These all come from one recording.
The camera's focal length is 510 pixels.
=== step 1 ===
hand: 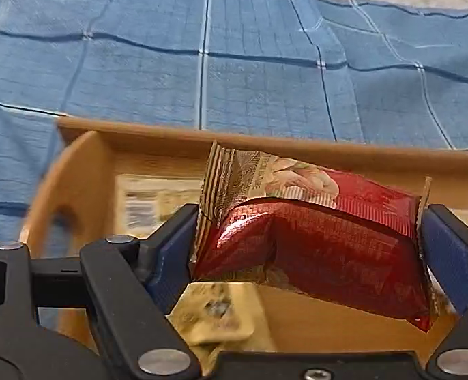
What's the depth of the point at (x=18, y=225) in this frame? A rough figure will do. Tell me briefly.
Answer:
The camera is 28 cm from the point at (x=18, y=225).
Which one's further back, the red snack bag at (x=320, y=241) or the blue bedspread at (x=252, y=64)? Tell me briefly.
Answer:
the blue bedspread
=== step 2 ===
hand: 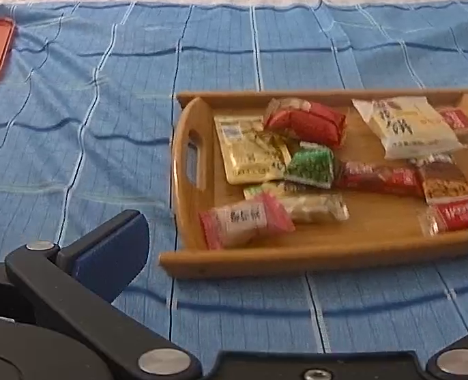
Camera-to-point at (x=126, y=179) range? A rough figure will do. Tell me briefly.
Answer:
It's about 48 cm away.
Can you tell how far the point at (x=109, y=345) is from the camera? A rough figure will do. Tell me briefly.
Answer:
It's 7 cm away.
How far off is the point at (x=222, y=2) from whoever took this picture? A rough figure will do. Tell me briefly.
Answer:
That's 87 cm.
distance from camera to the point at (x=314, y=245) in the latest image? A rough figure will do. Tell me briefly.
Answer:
Approximately 42 cm.
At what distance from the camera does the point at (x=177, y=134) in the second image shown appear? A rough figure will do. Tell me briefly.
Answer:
Close to 48 cm.
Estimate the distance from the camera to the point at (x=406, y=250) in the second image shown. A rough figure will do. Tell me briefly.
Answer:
About 39 cm.
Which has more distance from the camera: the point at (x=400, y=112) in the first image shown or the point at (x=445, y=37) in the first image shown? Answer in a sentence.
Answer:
The more distant is the point at (x=445, y=37) in the first image shown.
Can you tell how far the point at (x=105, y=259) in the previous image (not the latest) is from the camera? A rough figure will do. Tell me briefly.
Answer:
It's 10 cm away.
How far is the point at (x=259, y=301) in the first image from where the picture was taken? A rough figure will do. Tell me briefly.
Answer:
27 cm from the camera.
